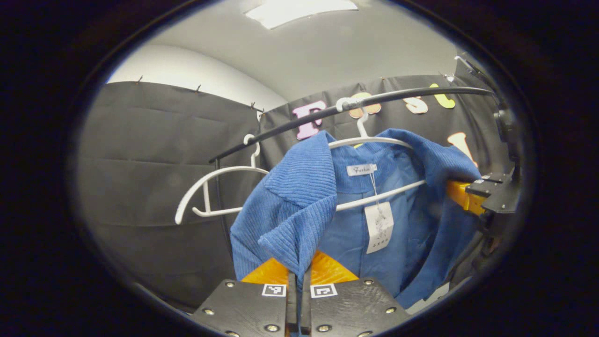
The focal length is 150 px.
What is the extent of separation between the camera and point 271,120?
1.331 m

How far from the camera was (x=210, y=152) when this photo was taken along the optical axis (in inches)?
36.46

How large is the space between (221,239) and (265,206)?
898 millimetres

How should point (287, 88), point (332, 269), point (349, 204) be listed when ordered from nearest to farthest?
point (332, 269) < point (349, 204) < point (287, 88)

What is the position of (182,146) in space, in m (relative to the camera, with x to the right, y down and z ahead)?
(-0.771, -0.181, 0.754)

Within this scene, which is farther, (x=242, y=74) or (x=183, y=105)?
(x=242, y=74)

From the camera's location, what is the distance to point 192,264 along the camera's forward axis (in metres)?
0.543

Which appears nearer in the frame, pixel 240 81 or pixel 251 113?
pixel 251 113

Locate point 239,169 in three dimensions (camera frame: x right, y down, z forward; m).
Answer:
(-0.132, -0.002, 0.317)

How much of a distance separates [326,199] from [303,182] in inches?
1.36

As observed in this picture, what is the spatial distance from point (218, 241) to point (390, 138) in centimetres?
104.4

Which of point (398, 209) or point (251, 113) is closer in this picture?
point (398, 209)

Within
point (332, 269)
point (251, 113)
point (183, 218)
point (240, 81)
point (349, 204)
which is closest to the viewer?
point (332, 269)

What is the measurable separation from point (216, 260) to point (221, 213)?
805 millimetres

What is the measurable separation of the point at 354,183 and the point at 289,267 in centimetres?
17.7

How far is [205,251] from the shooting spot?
2.159 feet

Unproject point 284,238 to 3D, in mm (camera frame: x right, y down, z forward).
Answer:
(-11, 63, 110)

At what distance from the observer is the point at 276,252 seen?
10.0cm

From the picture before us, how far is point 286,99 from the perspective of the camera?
2877 millimetres

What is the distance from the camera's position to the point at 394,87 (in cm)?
83.6

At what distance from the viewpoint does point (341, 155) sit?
9.18 inches

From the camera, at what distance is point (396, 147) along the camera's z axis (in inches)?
9.48

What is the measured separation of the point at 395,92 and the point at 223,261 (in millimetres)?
1195
